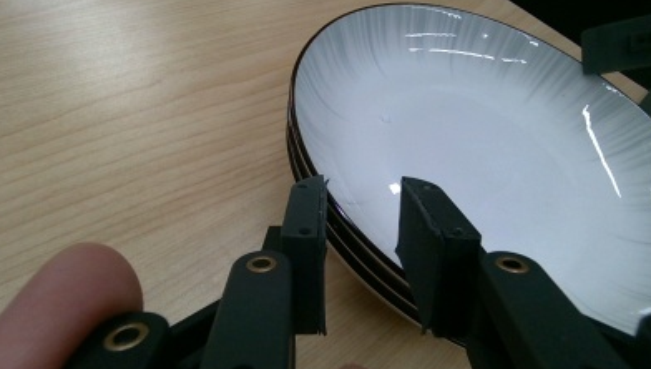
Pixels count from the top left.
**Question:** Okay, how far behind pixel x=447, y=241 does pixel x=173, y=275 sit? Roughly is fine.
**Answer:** Approx. 6 centimeters.

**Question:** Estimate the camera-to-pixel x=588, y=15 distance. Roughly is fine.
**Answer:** Approx. 41 centimeters.

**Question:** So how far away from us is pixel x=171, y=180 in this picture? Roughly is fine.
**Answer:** Approx. 16 centimeters.

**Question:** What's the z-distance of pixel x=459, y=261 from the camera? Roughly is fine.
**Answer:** Approx. 7 centimeters.

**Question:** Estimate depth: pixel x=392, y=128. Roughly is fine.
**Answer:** Approx. 17 centimeters.

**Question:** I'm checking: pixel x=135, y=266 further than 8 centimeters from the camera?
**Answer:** Yep.

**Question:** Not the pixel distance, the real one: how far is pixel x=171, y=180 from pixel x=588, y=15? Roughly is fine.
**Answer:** Approx. 49 centimeters.

